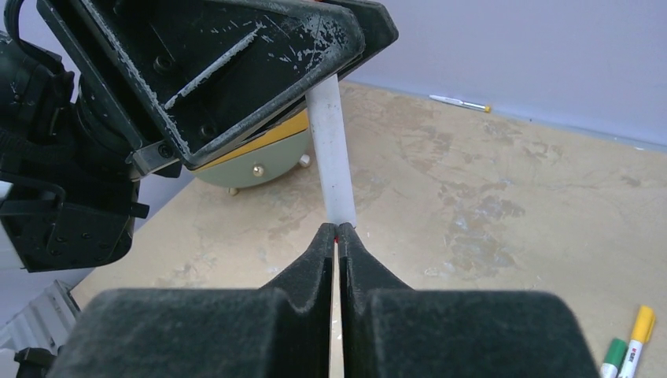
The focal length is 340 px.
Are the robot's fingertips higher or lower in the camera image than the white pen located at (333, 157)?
lower
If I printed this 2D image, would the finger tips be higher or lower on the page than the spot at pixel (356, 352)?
higher
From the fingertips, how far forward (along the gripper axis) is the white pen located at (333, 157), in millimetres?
approximately 9 mm
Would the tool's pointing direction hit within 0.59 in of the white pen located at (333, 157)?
no
